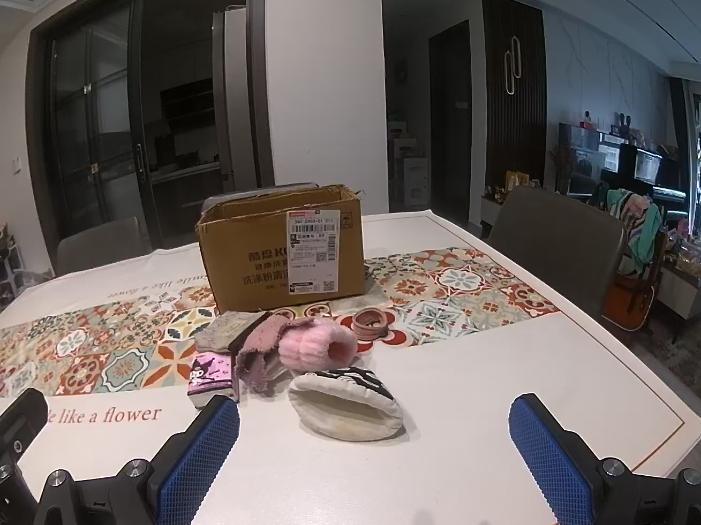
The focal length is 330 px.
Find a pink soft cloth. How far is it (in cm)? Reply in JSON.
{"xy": [316, 346], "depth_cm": 30.9}
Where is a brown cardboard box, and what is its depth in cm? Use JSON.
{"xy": [245, 242], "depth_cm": 41.9}
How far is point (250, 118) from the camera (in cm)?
140.6
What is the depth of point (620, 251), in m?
0.44
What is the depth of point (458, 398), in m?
0.32
